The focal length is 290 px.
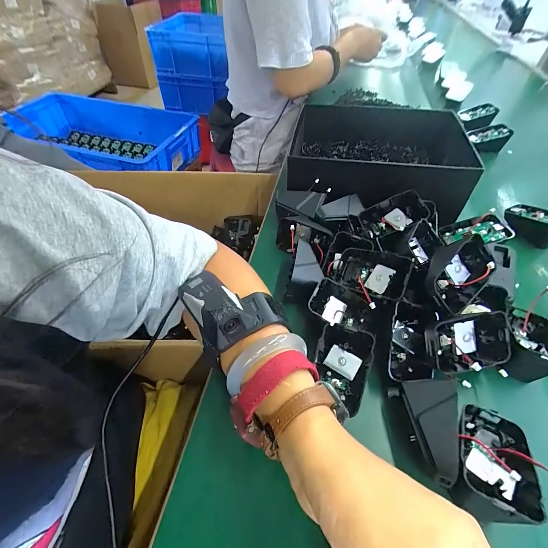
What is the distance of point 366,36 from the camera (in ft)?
2.405

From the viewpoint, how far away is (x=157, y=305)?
8.67 inches

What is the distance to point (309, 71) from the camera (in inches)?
25.93

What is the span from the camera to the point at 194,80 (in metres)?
1.172

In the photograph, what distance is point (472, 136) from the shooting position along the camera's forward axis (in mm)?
576

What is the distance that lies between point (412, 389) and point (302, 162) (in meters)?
0.275

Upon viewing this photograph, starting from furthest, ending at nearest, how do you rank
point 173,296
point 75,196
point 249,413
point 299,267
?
point 299,267 → point 173,296 → point 249,413 → point 75,196

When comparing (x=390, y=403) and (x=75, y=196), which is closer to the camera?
(x=75, y=196)

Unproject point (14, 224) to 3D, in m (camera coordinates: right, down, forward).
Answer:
(-0.115, -0.022, 0.129)

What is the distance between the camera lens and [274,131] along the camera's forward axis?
78.3 cm

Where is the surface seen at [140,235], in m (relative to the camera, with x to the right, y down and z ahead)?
(-0.094, -0.027, 0.206)

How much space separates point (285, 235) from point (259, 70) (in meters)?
0.518

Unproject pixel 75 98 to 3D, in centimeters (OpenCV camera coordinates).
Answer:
(-89.5, -78.9, 131.7)

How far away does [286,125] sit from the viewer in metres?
0.788

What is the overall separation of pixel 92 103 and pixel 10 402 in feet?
5.218

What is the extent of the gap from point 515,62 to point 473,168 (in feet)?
5.689

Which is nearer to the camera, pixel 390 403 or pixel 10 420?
pixel 10 420

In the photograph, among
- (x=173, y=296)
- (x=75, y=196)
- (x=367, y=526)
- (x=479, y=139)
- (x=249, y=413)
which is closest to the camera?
(x=367, y=526)

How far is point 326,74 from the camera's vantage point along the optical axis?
69.3 centimetres

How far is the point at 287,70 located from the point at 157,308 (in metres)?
0.661

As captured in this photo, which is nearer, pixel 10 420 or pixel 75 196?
pixel 10 420

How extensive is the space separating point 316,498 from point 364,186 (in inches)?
13.00

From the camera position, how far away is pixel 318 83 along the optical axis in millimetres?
718
